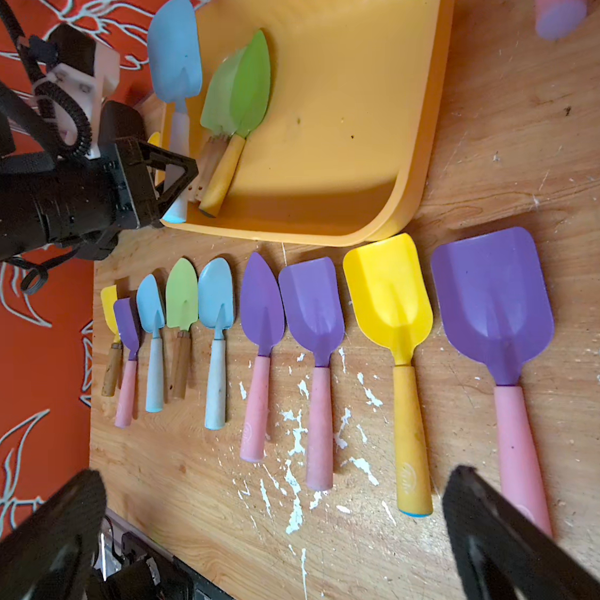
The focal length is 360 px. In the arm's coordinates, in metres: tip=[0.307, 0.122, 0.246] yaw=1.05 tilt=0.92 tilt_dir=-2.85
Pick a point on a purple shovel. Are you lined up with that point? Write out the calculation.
Purple shovel: pixel (312, 308)
Spot straight below the gripper: (491, 390)
Gap right in the picture ≈ -0.160 m
Gap up in the picture ≈ 0.059 m
Picture right, in the arm's axes = (cos(yaw), sin(yaw)) = (cos(1.05), sin(1.05)) = (0.498, 0.867)
Picture up, in the arm's axes = (-sin(yaw), cos(yaw)) = (-0.867, 0.498)
Move = gap right × picture right + gap up × picture up = -0.160 × (0.498, 0.867) + 0.059 × (-0.867, 0.498) = (-0.131, -0.109) m
Target = tip + move = (0.307, 0.122) + (-0.131, -0.109) = (0.176, 0.013) m
Distance to move = √((-0.131)² + (-0.109)²) = 0.170 m
Lined up (within 0.02 m)? 0.170 ≥ 0.02, so no
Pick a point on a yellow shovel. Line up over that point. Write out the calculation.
Yellow shovel: pixel (380, 265)
Spot straight below the gripper: (491, 390)
Gap right in the picture ≈ -0.081 m
Gap up in the picture ≈ 0.092 m
Picture right, in the arm's axes = (cos(yaw), sin(yaw)) = (cos(1.05), sin(1.05)) = (0.498, 0.867)
Picture up, in the arm's axes = (-sin(yaw), cos(yaw)) = (-0.867, 0.498)
Move = gap right × picture right + gap up × picture up = -0.081 × (0.498, 0.867) + 0.092 × (-0.867, 0.498) = (-0.120, -0.024) m
Target = tip + move = (0.307, 0.122) + (-0.120, -0.024) = (0.187, 0.098) m
Distance to move = √((-0.120)² + (-0.024)²) = 0.122 m
Already lined up (within 0.02 m)? 0.122 ≥ 0.02, so no
